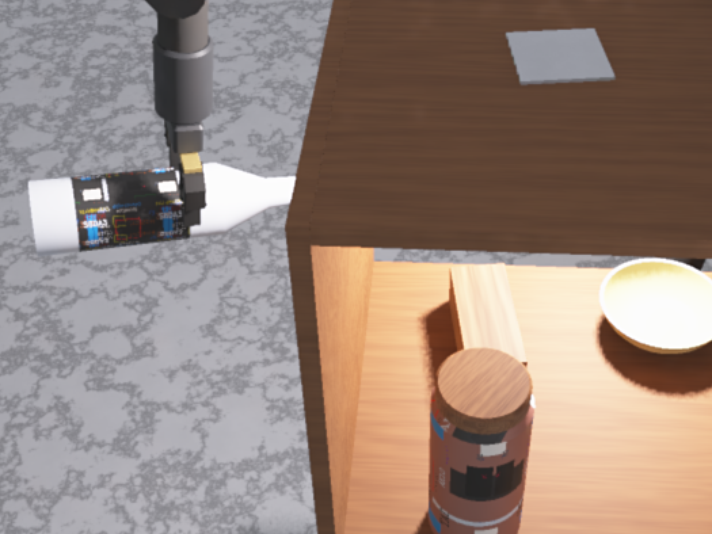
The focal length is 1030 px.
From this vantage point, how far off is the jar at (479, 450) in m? 0.631 meters
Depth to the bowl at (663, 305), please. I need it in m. 0.881 meters
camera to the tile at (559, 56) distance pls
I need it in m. 0.596 meters
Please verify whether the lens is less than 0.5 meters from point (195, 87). no
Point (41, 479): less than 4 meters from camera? yes
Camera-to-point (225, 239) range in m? 2.697 meters
